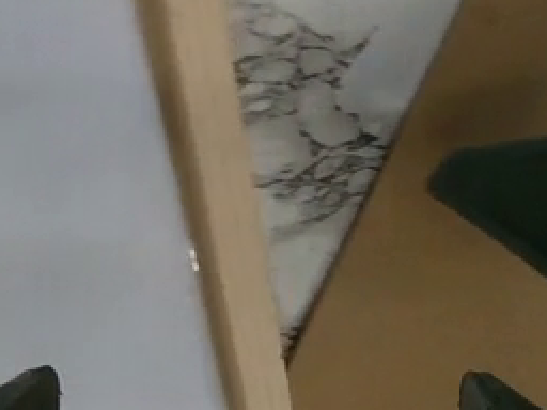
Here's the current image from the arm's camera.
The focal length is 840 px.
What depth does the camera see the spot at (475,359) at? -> Close to 12.7 in.
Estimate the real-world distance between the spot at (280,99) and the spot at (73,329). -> I'd say 3.7 in.
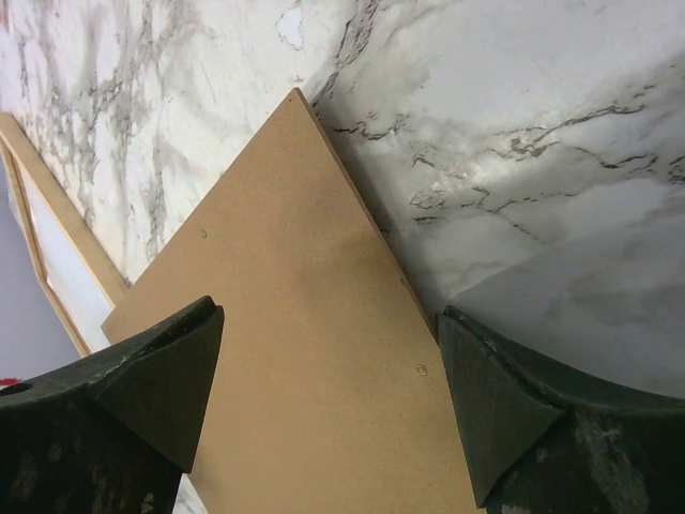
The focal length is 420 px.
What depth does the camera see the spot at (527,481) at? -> Close to 3.2 in.
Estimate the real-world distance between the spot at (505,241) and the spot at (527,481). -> I'd say 2.7 in.
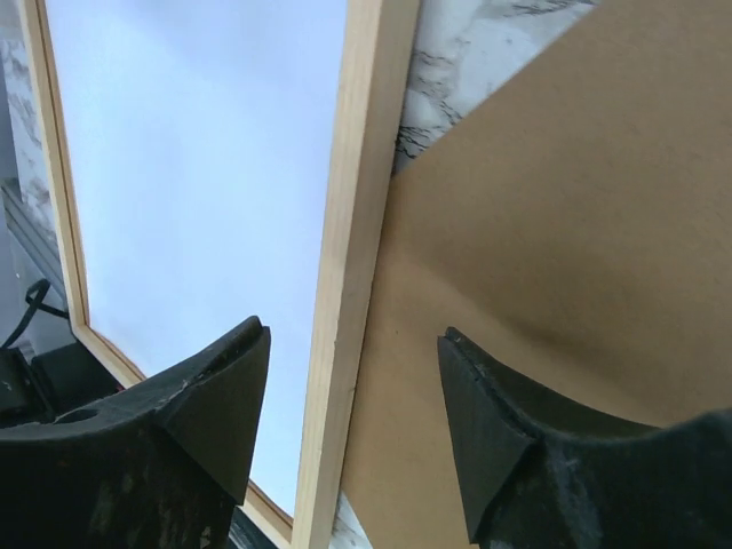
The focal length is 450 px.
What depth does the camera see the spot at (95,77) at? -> Close to 12.7 in.
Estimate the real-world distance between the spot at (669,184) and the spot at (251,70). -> I'd say 7.4 in.
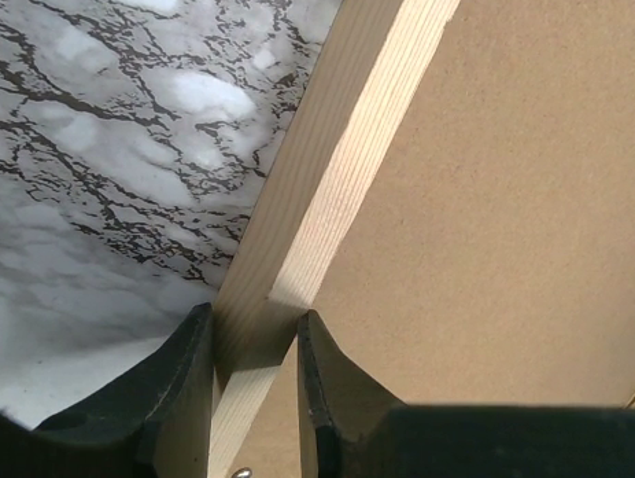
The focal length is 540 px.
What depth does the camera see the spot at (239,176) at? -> Close to 5.3 in.
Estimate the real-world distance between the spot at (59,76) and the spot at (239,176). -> I'd say 1.9 in.
